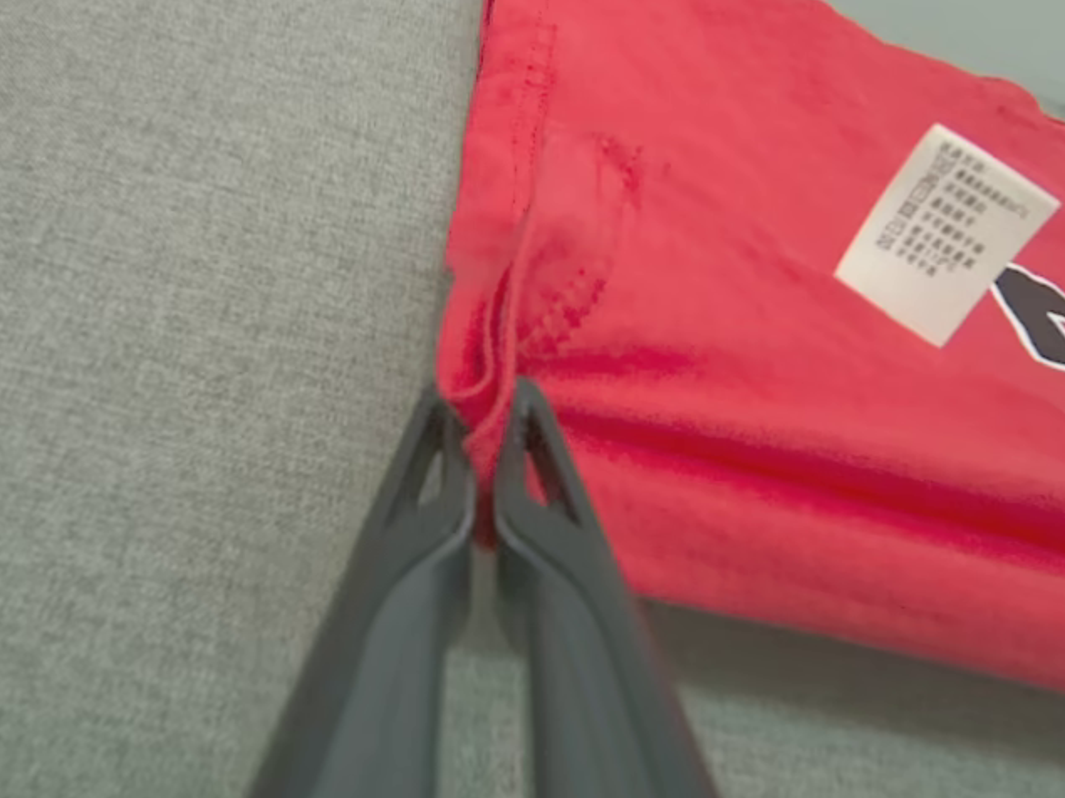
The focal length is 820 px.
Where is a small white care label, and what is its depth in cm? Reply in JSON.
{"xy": [960, 215], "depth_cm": 14.6}
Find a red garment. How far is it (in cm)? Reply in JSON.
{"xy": [869, 488], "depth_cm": 12.9}
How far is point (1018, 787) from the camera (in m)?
0.137
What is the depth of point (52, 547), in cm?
11.7
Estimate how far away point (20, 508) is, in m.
0.118
